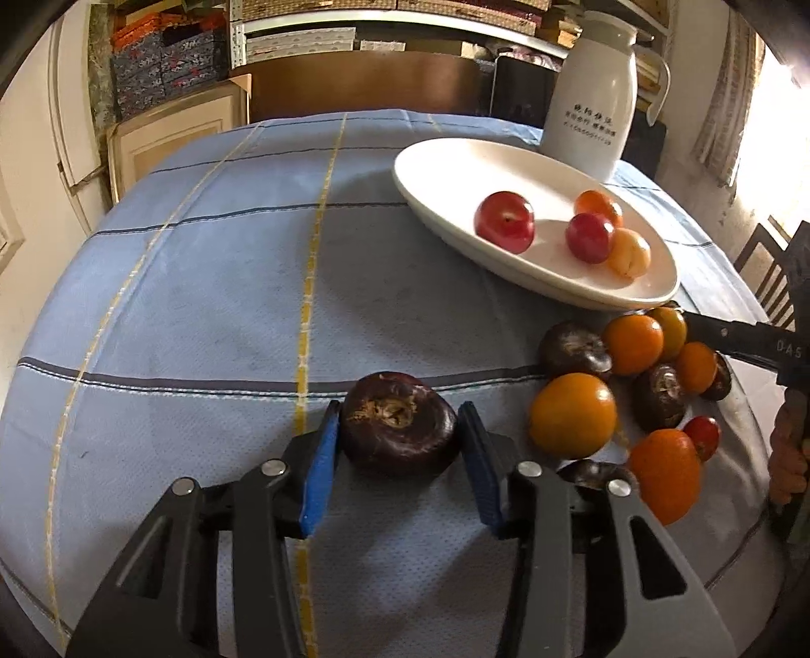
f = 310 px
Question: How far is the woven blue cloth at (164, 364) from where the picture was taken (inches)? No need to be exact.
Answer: 5in

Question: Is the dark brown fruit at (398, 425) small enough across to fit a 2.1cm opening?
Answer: no

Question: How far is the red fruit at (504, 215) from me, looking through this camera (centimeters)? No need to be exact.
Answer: 17cm

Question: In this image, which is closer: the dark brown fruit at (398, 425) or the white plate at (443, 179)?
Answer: the dark brown fruit

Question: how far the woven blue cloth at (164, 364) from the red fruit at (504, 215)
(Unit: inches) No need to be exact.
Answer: 8in

